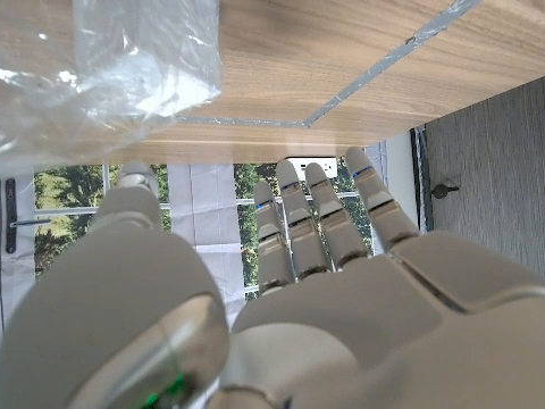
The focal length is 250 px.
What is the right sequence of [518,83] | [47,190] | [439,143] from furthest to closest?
[439,143]
[47,190]
[518,83]

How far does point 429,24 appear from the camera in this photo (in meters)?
0.190

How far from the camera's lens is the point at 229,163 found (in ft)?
2.026

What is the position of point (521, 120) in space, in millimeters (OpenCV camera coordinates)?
(1185, -364, 1174)

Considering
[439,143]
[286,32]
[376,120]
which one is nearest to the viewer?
[286,32]

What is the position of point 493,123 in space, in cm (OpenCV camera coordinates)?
(114.3, -38.5, 128.1)

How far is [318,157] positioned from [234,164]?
0.208 m

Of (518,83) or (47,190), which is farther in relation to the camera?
(47,190)

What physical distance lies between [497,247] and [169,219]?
1.615m

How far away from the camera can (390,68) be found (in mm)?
248

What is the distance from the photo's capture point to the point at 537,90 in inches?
43.85

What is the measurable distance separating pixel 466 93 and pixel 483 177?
4.476ft

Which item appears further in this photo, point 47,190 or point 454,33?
point 47,190

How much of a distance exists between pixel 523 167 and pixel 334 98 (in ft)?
4.686

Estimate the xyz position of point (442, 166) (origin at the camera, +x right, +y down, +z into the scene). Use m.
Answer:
(1.066, -0.218, 1.558)

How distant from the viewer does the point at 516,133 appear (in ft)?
3.922

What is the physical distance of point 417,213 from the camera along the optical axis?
1.727 meters

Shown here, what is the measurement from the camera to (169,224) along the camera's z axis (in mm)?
564

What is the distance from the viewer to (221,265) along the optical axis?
0.594 meters

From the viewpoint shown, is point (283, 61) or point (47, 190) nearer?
point (283, 61)

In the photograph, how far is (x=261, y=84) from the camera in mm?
259

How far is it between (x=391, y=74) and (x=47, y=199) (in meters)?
0.607

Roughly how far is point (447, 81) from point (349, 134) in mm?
189
